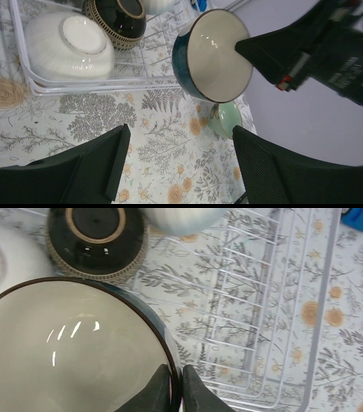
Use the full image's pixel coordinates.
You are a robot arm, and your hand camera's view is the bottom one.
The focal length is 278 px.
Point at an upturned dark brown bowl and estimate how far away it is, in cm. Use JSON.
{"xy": [96, 227], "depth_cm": 25.9}
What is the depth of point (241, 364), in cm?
38.3
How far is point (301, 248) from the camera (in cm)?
41.7
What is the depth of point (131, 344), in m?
0.16
